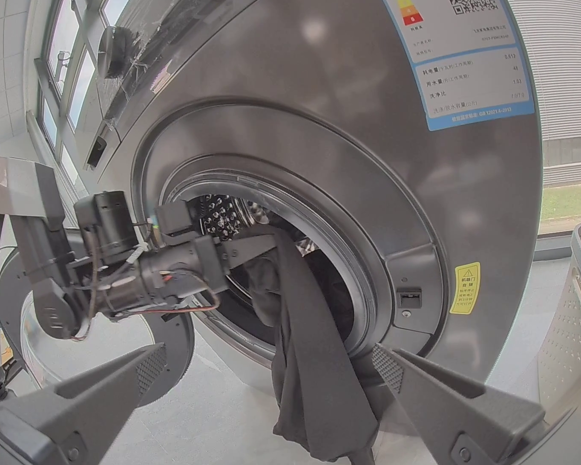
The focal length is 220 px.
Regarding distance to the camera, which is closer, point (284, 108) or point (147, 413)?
point (284, 108)

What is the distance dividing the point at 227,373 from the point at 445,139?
858 millimetres

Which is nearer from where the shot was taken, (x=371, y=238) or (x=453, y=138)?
(x=453, y=138)

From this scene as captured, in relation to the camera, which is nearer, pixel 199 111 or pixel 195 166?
pixel 199 111

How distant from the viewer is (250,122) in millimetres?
154

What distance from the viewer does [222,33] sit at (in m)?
0.115

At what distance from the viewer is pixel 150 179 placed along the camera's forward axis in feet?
0.826

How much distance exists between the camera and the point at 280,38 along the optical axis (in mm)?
108

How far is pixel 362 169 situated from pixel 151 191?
0.887 feet

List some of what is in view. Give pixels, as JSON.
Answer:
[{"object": "garment", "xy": [310, 368]}]

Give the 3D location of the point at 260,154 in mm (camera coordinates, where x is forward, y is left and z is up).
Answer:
(171, 24, 62)

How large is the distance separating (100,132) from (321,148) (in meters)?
0.309

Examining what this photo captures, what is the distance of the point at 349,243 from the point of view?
0.183m

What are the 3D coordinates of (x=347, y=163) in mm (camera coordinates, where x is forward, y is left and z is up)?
(143, -39, 46)

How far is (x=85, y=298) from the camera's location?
0.536ft

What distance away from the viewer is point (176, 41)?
0.407ft

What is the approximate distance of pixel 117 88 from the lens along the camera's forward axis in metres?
0.168

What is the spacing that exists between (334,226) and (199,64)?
0.548 feet
